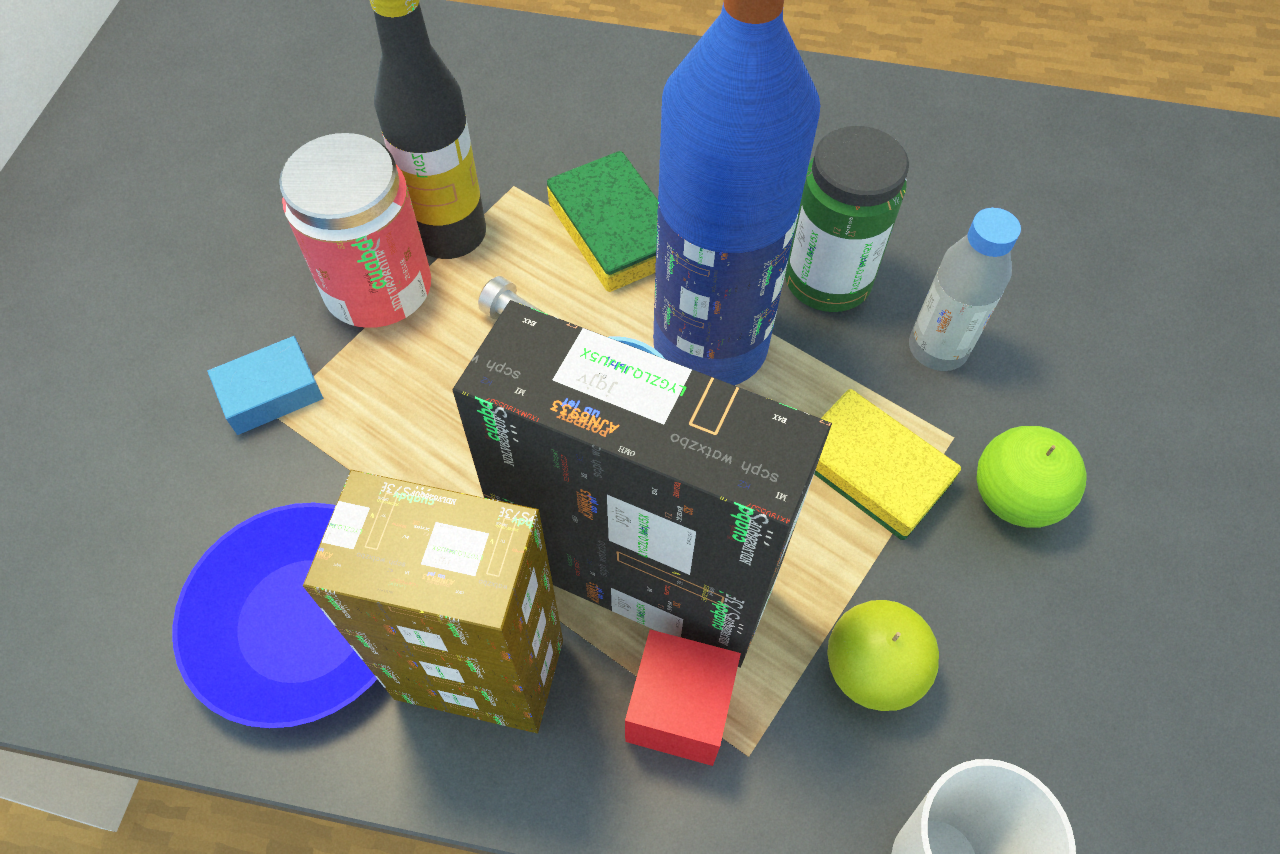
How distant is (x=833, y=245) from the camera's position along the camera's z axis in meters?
0.698

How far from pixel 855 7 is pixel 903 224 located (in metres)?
1.324

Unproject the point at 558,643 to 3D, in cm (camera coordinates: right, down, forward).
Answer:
(-5.1, 13.5, 61.9)

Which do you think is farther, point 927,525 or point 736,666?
point 927,525

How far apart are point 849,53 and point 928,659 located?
156.6 cm

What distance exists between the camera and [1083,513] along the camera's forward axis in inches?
27.05

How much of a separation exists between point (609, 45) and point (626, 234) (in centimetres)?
25.3

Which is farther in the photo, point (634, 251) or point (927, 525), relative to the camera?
point (634, 251)

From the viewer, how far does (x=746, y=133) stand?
1.715 feet

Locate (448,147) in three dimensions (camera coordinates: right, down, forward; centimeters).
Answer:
(-13.4, -19.6, 69.5)

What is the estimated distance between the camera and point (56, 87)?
2.887 feet

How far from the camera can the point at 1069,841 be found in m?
0.479

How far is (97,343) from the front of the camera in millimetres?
749

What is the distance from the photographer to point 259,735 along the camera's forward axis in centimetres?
60.8

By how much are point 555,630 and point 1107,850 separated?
1.140 ft

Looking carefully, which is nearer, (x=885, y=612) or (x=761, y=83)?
(x=761, y=83)

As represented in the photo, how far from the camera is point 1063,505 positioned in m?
0.638
